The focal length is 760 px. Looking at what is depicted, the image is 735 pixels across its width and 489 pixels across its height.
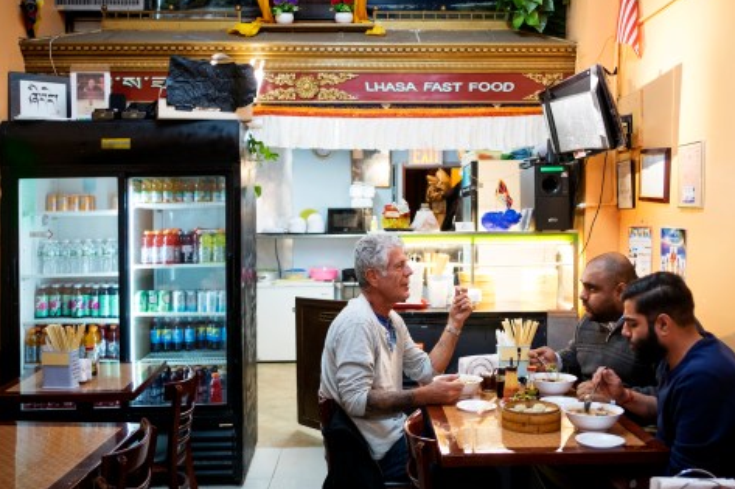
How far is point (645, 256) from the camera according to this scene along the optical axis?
509 centimetres

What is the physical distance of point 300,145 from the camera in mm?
6342

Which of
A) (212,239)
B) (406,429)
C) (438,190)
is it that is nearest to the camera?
(406,429)

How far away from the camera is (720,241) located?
3962 millimetres

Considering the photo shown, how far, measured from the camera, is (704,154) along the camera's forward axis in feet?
13.5

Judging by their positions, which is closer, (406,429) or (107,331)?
(406,429)

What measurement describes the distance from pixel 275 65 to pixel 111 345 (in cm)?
258

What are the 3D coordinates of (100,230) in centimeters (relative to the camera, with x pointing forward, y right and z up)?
(619, -214, 11)

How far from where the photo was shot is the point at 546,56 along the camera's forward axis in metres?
6.25

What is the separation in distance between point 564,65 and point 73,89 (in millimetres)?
3891

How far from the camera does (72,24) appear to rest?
698cm

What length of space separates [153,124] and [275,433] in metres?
2.80

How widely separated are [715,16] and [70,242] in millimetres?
4660

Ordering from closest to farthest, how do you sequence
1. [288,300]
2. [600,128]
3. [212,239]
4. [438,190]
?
[600,128], [212,239], [438,190], [288,300]

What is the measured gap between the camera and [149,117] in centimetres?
547

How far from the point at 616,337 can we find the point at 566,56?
9.89 feet

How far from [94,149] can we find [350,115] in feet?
6.78

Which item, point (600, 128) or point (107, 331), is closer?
point (600, 128)

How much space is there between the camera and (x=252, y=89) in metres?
5.45

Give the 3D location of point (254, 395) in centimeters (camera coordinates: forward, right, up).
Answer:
(585, -86, -114)

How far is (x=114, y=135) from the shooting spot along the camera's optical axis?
211 inches

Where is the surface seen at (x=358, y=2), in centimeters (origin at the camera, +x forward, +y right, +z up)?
(676, -8, 217)

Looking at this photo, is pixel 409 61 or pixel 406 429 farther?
pixel 409 61
